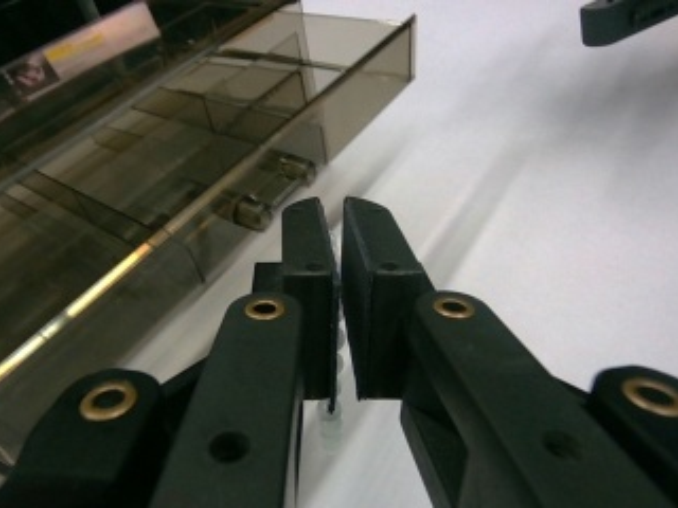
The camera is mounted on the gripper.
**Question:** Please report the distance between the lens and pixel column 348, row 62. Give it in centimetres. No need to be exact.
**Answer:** 24 cm.

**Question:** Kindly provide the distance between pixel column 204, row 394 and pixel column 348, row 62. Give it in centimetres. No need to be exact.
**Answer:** 21 cm.

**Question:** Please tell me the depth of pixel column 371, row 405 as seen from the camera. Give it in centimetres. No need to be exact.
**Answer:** 18 cm.

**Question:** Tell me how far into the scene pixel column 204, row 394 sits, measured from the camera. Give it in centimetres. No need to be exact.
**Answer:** 6 cm.

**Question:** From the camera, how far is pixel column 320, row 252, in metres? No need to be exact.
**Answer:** 0.09 m.

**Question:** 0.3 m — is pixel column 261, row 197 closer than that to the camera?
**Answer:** Yes.

